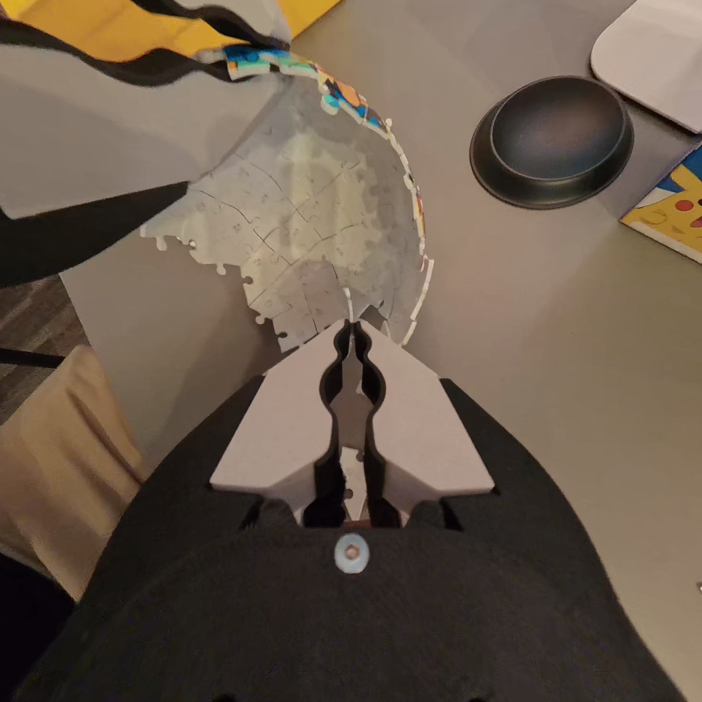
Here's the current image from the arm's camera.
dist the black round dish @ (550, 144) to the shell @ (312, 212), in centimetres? 14.9
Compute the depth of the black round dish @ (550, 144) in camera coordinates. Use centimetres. 17.7
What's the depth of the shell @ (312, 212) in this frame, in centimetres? 17.7
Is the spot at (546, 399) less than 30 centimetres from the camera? Yes.
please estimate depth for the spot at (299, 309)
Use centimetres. 19.5
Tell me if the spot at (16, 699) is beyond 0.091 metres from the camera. No.
